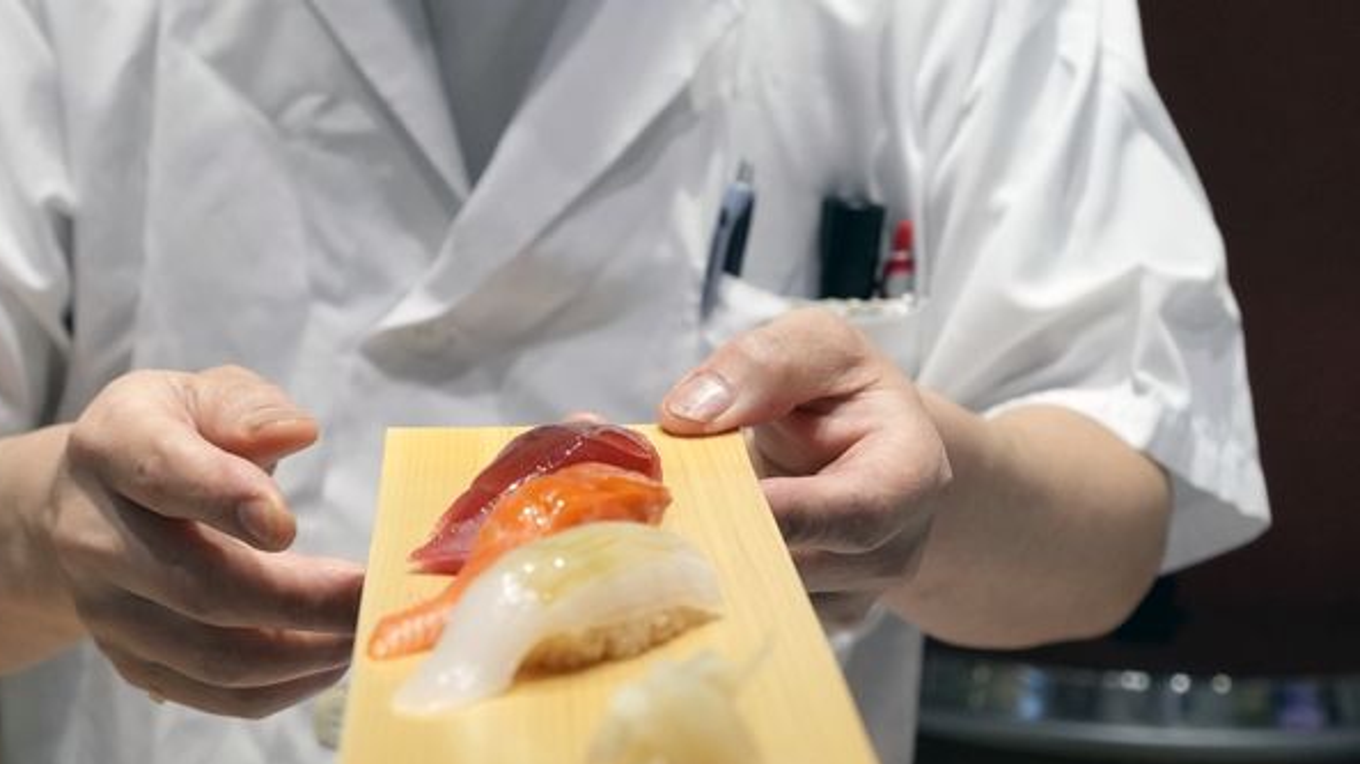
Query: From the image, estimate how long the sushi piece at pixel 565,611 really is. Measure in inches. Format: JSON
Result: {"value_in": 3.1}
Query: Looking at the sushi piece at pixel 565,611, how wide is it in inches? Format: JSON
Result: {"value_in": 1.2}
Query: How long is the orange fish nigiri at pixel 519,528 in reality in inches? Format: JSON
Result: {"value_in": 3.2}
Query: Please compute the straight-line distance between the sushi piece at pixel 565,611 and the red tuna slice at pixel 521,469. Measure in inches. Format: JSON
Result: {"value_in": 4.4}
